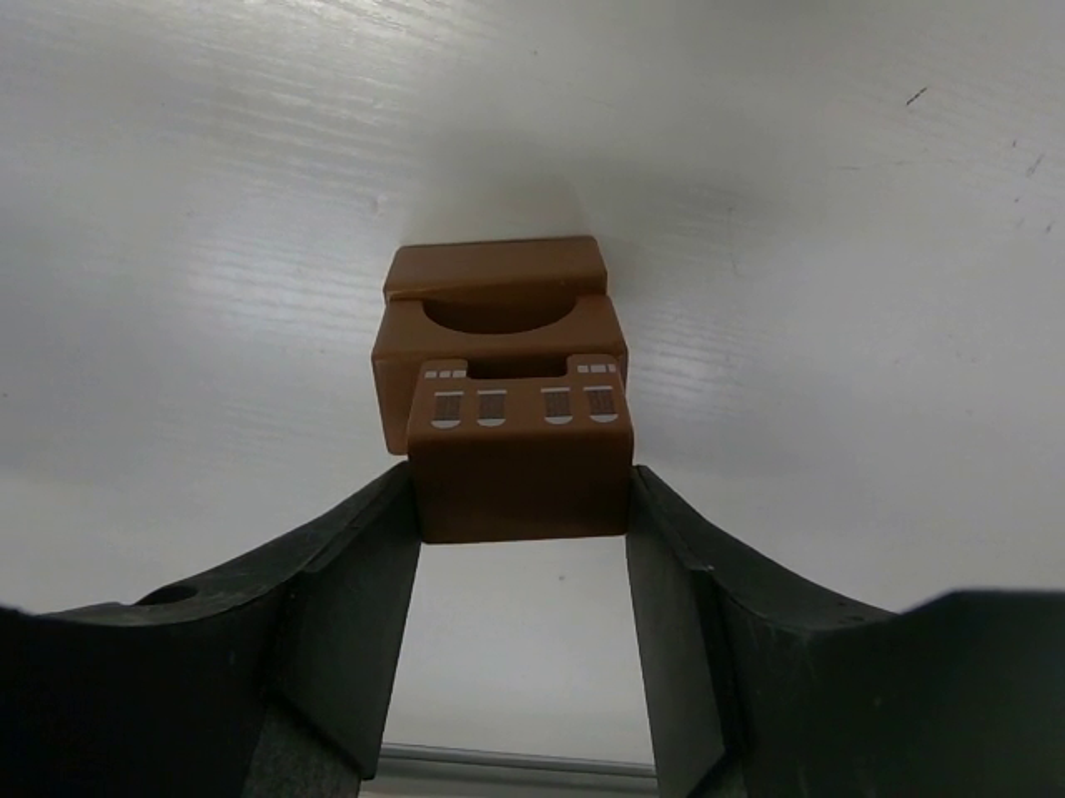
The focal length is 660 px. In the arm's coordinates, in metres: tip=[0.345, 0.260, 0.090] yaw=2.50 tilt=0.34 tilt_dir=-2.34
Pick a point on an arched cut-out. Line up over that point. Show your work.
Arched cut-out: pixel (498, 325)
Going straight down, the gripper lands at: (521, 478)
Gap right in the image ≈ -0.006 m
Gap up in the image ≈ 0.019 m
Image right, in the arm's axes = (cos(yaw), sin(yaw)) = (cos(2.50), sin(2.50)) = (-0.801, 0.598)
Image up, in the arm's axes = (-sin(yaw), cos(yaw)) = (-0.598, -0.801)
Move = gap right · image right + gap up · image up = -0.006 · (-0.801, 0.598) + 0.019 · (-0.598, -0.801) = (-0.007, -0.019) m
Target = tip + move = (0.345, 0.260) + (-0.007, -0.019) = (0.338, 0.241) m
Length of the move = √((-0.007)² + (-0.019)²) = 0.02025 m
Lined up before moving (within 0.02 m)? 0.02025 ≥ 0.02, so no
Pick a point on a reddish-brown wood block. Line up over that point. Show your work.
Reddish-brown wood block: pixel (520, 453)
Going straight down, the gripper lands at: (521, 478)
Gap right in the image ≈ 0.001 m
Gap up in the image ≈ 0.016 m
Image right, in the arm's axes = (cos(yaw), sin(yaw)) = (cos(2.50), sin(2.50)) = (-0.801, 0.598)
Image up, in the arm's axes = (-sin(yaw), cos(yaw)) = (-0.598, -0.801)
Move = gap right · image right + gap up · image up = 0.001 · (-0.801, 0.598) + 0.016 · (-0.598, -0.801) = (-0.010, -0.012) m
Target = tip + move = (0.345, 0.260) + (-0.010, -0.012) = (0.335, 0.248) m
Length of the move = √((-0.010)² + (-0.012)²) = 0.016 m
Lined up before moving (within 0.02 m)? 0.016 < 0.02, so yes
